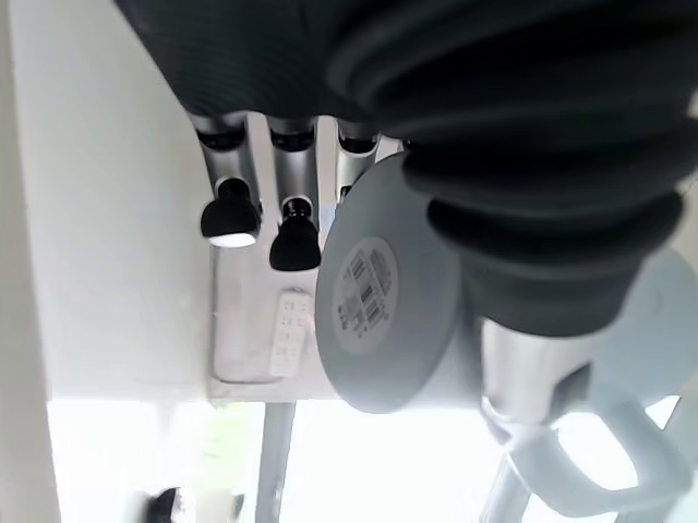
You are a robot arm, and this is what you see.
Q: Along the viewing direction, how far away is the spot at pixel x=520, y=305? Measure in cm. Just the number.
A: 6.9
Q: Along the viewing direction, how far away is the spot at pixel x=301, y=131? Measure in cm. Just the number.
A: 11.4
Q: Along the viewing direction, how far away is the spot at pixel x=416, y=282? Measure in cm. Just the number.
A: 9.1
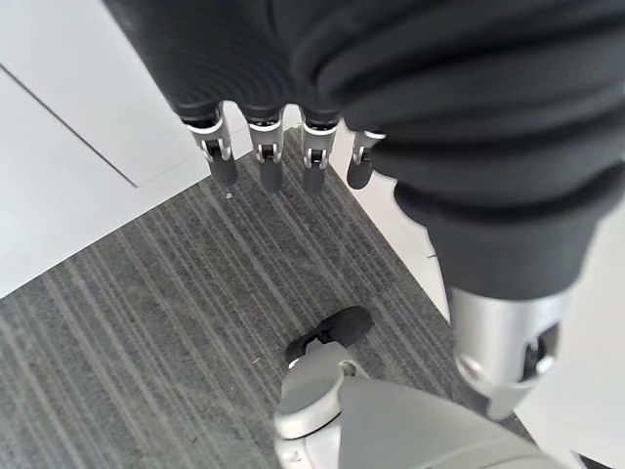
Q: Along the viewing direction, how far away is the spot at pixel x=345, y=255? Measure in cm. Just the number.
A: 64.7
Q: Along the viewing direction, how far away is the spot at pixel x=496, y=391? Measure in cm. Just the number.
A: 9.9
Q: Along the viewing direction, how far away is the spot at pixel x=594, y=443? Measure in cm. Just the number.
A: 51.6
